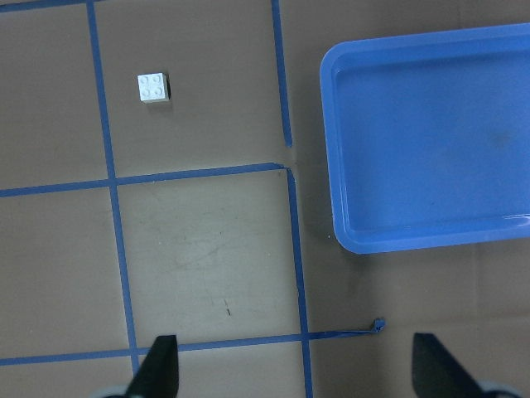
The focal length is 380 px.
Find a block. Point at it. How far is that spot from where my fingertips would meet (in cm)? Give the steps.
Where the fingertips would meet: pixel (296, 338), depth ≈ 16.0 cm
Block: pixel (153, 83), depth ≈ 49.3 cm
Forward = object depth − fingertip depth = 49.3 − 16.0 = 33.3 cm
Right of the fingertips ≈ -15.8 cm
Down from the fingertips ≈ -20.8 cm
Distance = √(forward² + right² + down²) = √(33.3² + (-15.8)² + (-20.8)²) = 42.3 cm
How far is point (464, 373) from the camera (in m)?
0.12
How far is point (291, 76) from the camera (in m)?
0.51
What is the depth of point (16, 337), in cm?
54.2
